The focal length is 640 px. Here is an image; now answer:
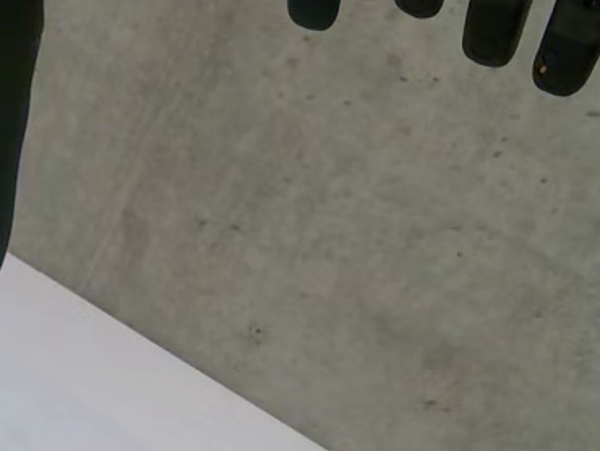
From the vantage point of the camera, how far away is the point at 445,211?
0.657m

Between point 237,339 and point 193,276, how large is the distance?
87 mm

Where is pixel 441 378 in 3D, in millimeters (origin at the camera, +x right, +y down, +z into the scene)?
(150, 163, 676)

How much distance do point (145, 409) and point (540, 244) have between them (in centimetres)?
42.1

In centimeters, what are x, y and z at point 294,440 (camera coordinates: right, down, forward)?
(-0.6, 23.5, 69.5)

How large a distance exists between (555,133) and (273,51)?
0.297m

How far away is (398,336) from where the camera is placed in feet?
2.235

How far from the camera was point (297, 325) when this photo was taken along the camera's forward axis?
70.4 cm

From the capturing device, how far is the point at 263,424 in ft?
2.265

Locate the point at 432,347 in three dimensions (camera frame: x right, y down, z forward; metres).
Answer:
(0.140, 0.130, 0.675)

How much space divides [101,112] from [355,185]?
30.2 centimetres

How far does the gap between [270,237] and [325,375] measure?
0.537 ft

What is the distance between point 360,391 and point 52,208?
41.5 centimetres

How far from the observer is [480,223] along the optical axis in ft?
2.134

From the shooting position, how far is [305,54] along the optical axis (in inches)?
26.33

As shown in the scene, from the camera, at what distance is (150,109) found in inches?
28.05

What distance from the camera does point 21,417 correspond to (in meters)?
0.509

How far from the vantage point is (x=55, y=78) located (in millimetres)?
733
